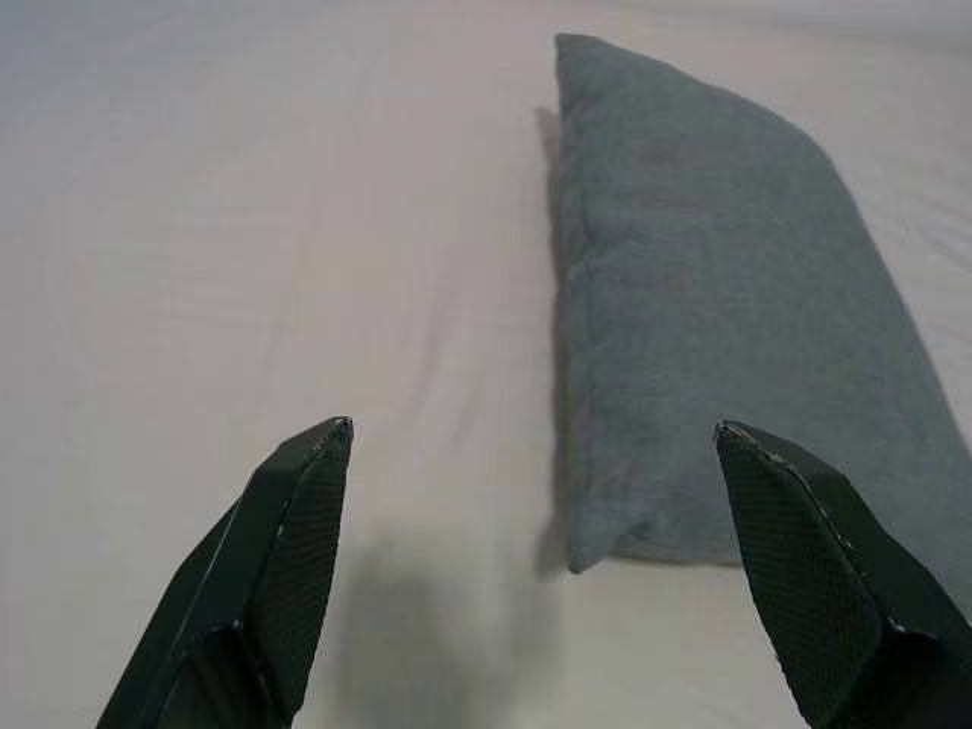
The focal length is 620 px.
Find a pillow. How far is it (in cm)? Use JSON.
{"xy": [731, 295], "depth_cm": 30.5}
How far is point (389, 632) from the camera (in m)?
0.29
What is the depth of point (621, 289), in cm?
31.5
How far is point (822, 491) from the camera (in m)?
0.08
